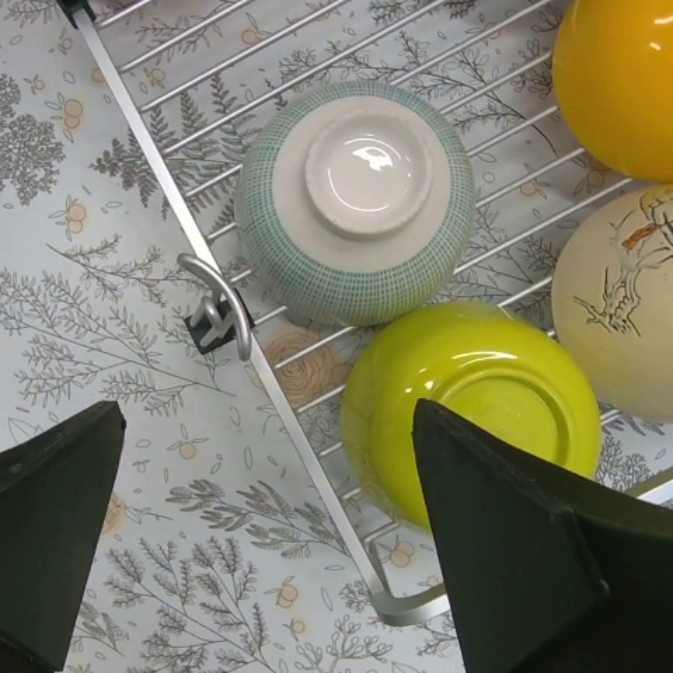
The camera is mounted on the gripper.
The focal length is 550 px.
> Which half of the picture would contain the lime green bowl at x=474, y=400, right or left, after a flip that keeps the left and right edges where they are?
right
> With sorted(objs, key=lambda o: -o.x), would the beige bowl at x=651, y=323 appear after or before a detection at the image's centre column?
before
